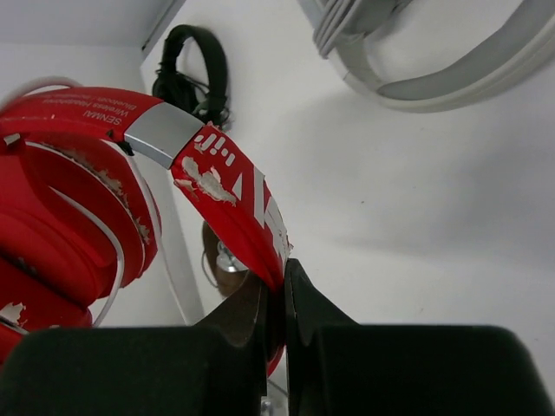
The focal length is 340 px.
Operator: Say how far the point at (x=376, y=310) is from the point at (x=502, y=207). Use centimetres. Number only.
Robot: 18.3
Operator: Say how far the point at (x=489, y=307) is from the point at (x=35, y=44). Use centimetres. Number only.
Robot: 92.5
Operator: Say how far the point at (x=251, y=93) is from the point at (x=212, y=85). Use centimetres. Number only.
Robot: 6.2
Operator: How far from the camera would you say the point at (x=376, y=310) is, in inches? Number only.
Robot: 15.0
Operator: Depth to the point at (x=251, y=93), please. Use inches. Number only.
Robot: 18.4
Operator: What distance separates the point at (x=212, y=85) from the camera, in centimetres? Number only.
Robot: 48.6
